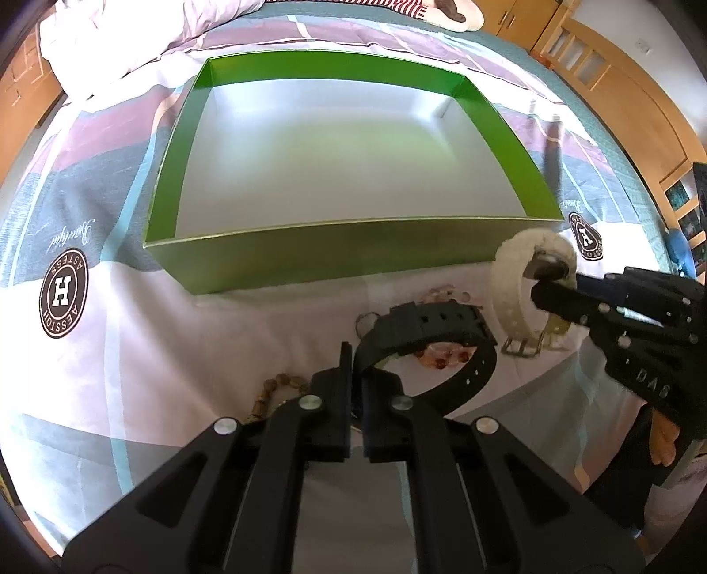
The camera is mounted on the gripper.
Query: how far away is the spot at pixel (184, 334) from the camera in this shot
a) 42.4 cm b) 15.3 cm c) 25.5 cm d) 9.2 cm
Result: b
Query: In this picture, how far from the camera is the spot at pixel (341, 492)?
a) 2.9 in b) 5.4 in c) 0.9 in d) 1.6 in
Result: b
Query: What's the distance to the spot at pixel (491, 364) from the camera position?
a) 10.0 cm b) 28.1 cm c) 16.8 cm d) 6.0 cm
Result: a
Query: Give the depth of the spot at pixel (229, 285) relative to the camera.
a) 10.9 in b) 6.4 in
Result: b
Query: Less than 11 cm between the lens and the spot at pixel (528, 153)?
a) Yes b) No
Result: b
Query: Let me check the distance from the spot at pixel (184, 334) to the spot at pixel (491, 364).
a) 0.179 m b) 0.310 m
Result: a
